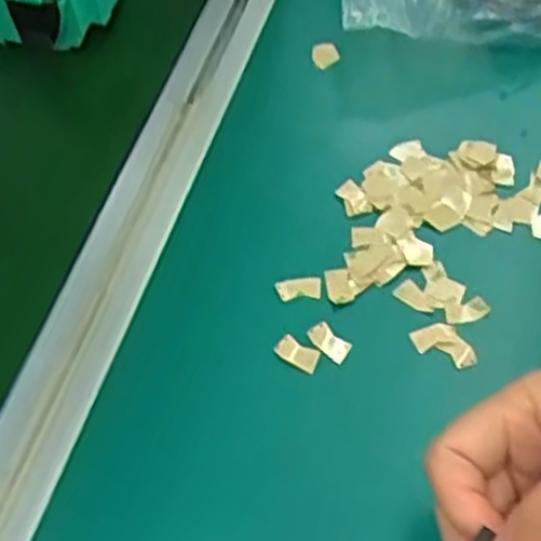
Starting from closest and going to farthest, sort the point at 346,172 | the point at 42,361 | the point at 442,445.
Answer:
the point at 442,445 < the point at 42,361 < the point at 346,172

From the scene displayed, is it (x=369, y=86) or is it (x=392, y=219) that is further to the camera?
(x=369, y=86)

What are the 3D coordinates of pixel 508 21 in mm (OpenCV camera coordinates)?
(128, -133, 463)

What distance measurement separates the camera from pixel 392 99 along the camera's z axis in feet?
1.48

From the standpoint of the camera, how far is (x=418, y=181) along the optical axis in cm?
42.4

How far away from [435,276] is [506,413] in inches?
4.51

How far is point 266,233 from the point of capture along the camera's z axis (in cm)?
41.3

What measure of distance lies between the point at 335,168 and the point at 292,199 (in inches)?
1.22

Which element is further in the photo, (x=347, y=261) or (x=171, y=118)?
(x=171, y=118)

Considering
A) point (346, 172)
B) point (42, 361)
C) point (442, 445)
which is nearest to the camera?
point (442, 445)

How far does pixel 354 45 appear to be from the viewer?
1.520 ft

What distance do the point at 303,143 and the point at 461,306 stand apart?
12.4cm

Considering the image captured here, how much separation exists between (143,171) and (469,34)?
189 millimetres

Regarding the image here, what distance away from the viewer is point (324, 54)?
1.558 ft

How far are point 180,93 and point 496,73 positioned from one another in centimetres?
17.1

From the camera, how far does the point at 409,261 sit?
0.40m

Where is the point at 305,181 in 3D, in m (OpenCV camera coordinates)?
(0.018, -0.044, 0.433)

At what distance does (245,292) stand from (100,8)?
0.19m

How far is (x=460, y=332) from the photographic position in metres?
0.38

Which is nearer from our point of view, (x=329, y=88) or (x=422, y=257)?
(x=422, y=257)

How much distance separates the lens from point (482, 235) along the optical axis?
408mm

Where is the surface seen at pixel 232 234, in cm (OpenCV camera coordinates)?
(-1.8, -1.6, 41.3)

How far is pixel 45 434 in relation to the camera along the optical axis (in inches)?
14.50
